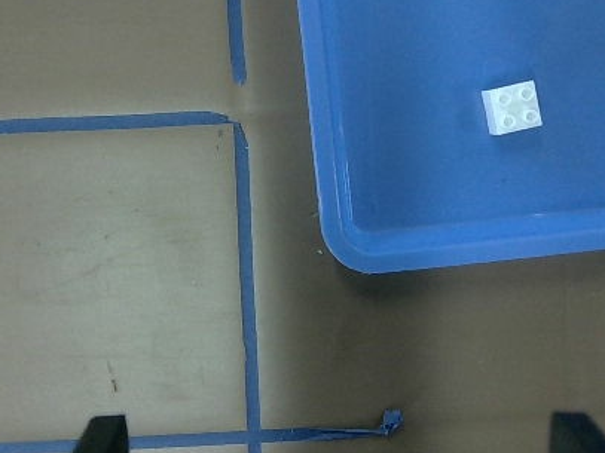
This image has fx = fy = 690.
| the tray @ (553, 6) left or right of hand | Right |
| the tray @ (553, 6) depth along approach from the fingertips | 35.6 centimeters |
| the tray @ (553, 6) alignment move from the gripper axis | Right: 17.5 centimeters, up: 13.9 centimeters |
